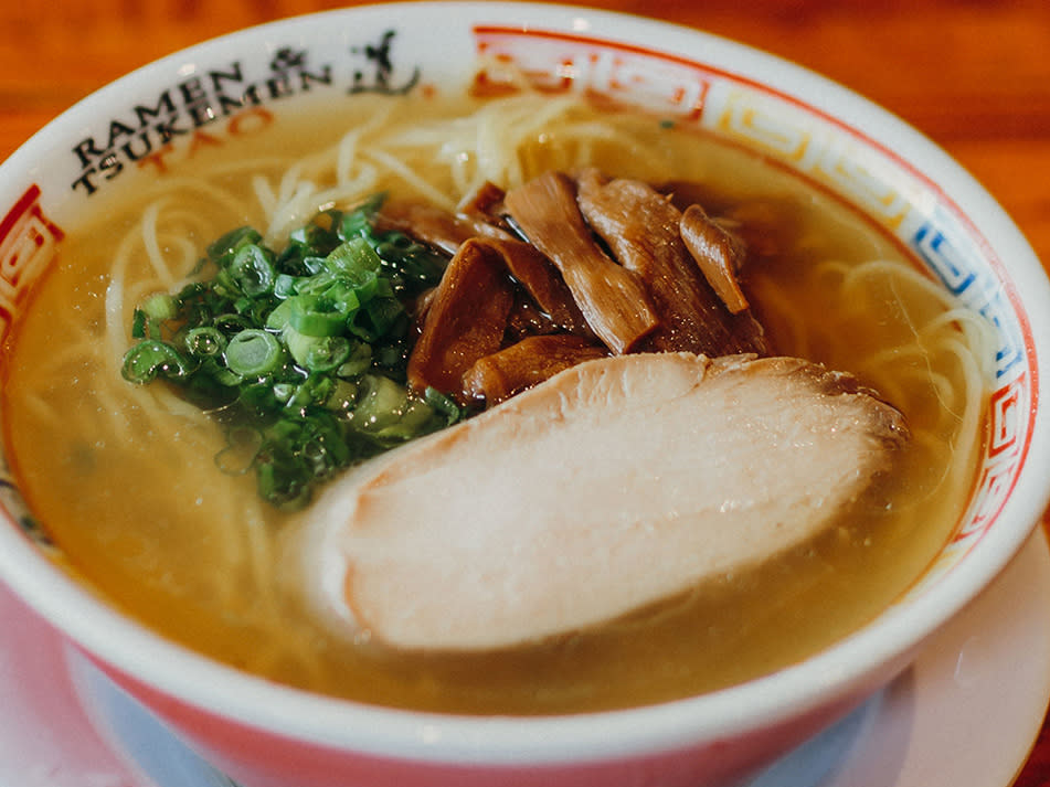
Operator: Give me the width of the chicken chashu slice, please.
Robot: 4.6 cm
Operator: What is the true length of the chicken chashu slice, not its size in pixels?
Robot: 11.5 cm
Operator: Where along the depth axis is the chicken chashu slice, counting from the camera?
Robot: 39.3 cm
